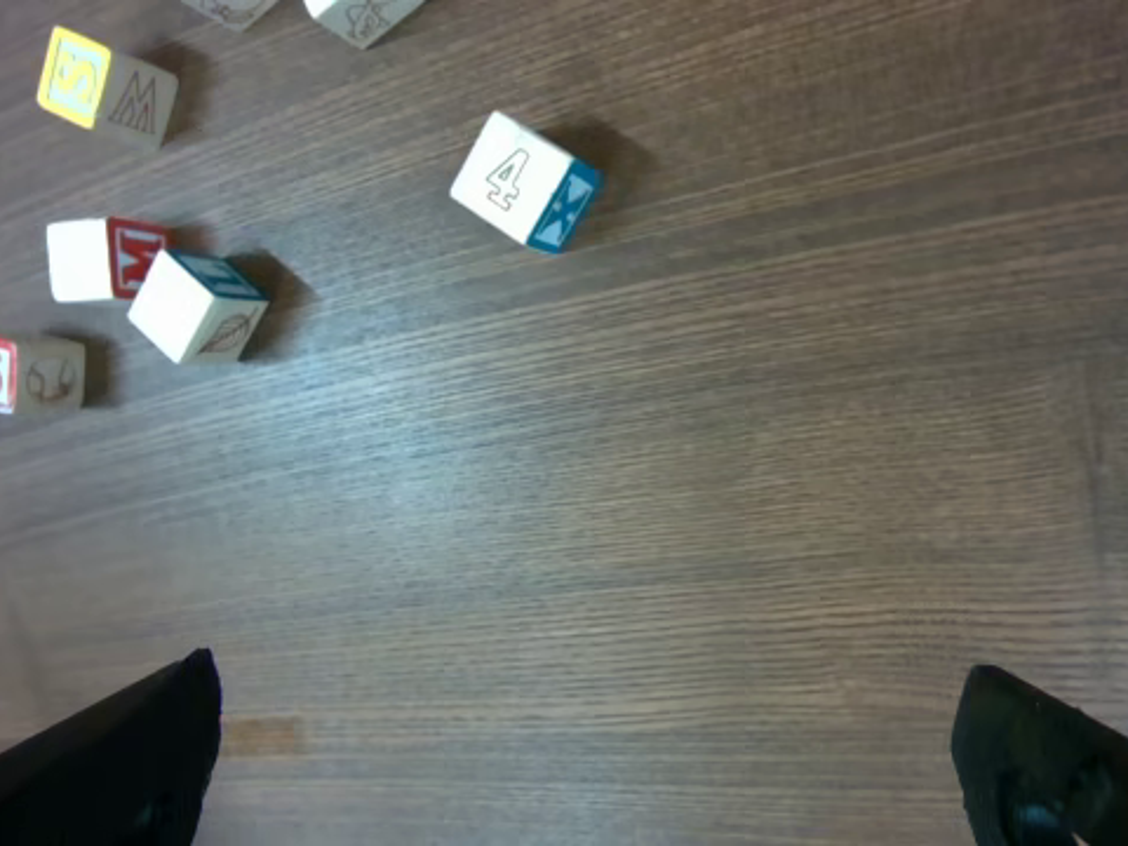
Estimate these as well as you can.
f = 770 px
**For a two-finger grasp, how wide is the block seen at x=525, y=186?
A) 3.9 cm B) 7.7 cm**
A

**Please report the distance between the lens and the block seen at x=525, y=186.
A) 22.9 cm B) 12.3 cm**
A

